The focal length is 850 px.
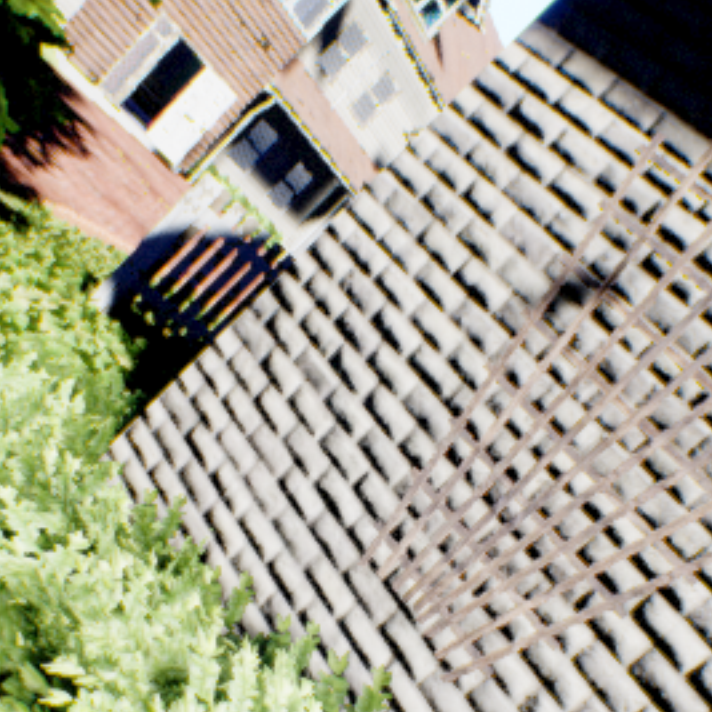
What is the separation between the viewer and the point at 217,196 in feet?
23.1

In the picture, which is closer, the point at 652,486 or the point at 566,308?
the point at 652,486

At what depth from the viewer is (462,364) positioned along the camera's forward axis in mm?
3240

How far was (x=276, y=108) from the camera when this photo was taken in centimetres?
2541

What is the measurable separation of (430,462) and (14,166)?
32.2 feet

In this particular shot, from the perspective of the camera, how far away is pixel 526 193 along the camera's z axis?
11.2 feet

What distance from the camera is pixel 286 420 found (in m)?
3.50

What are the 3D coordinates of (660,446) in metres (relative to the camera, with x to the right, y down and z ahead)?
(0.98, 0.31, 2.76)

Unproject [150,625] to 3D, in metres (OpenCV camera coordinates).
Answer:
(-0.68, 0.89, 2.68)

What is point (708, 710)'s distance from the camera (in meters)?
2.37

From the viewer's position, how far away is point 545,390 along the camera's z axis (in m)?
3.04

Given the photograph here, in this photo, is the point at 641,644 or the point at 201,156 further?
the point at 201,156

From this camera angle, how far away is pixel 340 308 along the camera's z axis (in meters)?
3.61

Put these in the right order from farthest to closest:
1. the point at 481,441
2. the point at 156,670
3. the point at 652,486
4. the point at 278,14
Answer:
1. the point at 278,14
2. the point at 481,441
3. the point at 652,486
4. the point at 156,670

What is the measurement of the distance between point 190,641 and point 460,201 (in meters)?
2.00

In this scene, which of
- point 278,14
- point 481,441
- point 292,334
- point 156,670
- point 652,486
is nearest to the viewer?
point 156,670

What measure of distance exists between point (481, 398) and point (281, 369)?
93 centimetres

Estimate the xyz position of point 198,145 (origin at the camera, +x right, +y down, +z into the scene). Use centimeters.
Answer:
(-410, -519, 2335)

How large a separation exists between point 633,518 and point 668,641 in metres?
0.40

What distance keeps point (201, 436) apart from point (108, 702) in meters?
1.50

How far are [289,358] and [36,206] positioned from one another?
8145 millimetres

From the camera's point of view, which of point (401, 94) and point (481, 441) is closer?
point (481, 441)

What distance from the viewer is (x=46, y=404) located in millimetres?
3203
